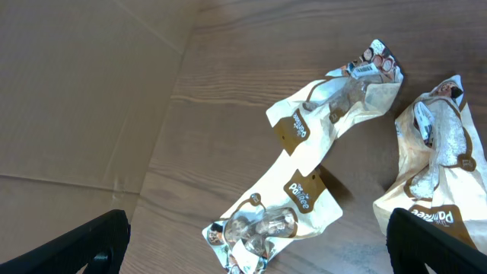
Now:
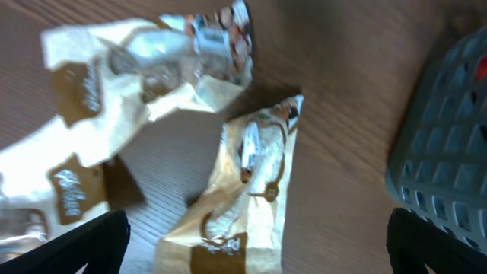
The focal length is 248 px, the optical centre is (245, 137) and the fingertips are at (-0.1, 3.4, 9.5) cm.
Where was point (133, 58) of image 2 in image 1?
[315, 103]
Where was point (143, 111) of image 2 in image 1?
[333, 129]
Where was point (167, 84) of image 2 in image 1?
[343, 108]
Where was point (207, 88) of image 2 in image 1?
[372, 94]
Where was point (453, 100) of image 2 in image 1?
out of view
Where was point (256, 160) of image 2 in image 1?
[435, 133]
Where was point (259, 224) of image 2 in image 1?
[466, 195]
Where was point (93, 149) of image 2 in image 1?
[309, 160]
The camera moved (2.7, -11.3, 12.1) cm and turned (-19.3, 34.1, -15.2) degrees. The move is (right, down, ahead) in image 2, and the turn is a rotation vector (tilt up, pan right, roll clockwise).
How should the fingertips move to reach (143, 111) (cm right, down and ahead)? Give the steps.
In image 1: (333, 129)
Lens distortion: small
With the camera's turn undone = (333, 129) rotated by (19.3, -34.1, 15.2) degrees = (193, 46)
Shift in y = 46 - 111 = -65 px
Pixels from centre = 46 - 137 = -91 px
Depth = (focal length * move down - pixels from centre * move ahead) / shift = (248 * (-11.3) - (-91) * 12.1) / (-65) = (-2802.4 - (-1101.1)) / (-65) = -1701.3 / (-65) = 26.2 cm
Right of the camera = (x - centre x) * depth / focal length = (143 - 245) * 26.2 / 248 = -10.8 cm
Down from the camera = (y - centre y) * depth / focal length = (111 - 137) * 26.2 / 248 = -2.7 cm
From the fingertips = (right, down, depth) - fingertips = (-10.8, -2.7, 26.2) - (-0.1, 3.4, 9.5) = (-10.7, -6.1, 16.7) cm
Would the fingertips close on that exact spot? no
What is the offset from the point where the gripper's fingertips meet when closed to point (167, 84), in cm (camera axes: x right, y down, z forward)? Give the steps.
In image 1: (343, 108)
Lens distortion: small
With the camera's turn undone = (343, 108) rotated by (19.3, -34.1, 15.2) degrees = (208, 28)
Shift in y = 28 - 84 = -56 px
Pixels from centre = 28 - 137 = -109 px
Depth = (focal length * move down - pixels from centre * move ahead) / shift = (248 * (-11.3) - (-109) * 12.1) / (-56) = (-2802.4 - (-1318.9)) / (-56) = -1483.5 / (-56) = 26.5 cm
Right of the camera = (x - centre x) * depth / focal length = (167 - 245) * 26.5 / 248 = -8.3 cm
Down from the camera = (y - centre y) * depth / focal length = (84 - 137) * 26.5 / 248 = -5.7 cm
From the fingertips = (right, down, depth) - fingertips = (-8.3, -5.7, 26.5) - (-0.1, 3.4, 9.5) = (-8.2, -9.1, 17.0) cm
Would the fingertips close on that exact spot? no
